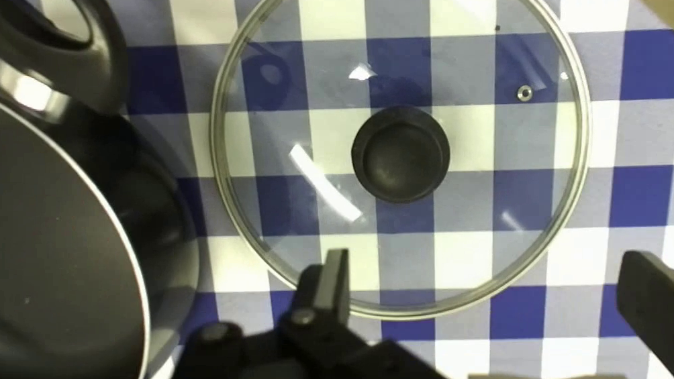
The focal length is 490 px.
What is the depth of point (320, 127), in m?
0.323
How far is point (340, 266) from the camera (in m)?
0.141
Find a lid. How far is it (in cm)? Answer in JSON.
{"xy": [401, 153], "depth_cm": 27.2}
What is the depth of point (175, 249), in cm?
29.2
